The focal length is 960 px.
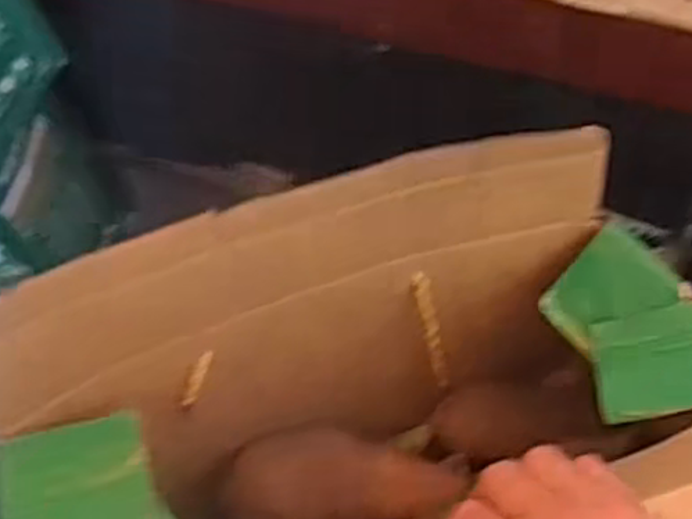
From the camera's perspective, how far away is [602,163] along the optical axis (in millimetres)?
513

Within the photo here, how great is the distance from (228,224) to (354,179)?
0.064m

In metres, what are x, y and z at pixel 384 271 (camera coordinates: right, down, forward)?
(0.025, 0.007, 0.565)

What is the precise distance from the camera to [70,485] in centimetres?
53.8

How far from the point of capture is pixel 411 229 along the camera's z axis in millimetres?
529

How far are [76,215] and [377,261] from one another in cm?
43.5

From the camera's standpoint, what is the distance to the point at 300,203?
1.633 ft

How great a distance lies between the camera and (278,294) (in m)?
0.562

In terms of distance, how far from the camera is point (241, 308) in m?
0.561

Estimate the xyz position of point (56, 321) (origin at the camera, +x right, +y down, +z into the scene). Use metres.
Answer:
(-0.135, 0.032, 0.510)

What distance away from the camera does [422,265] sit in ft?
1.850

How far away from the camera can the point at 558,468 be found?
1.380 feet

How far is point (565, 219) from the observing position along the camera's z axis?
0.556 metres

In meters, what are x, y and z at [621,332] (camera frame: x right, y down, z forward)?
(0.160, 0.042, 0.540)
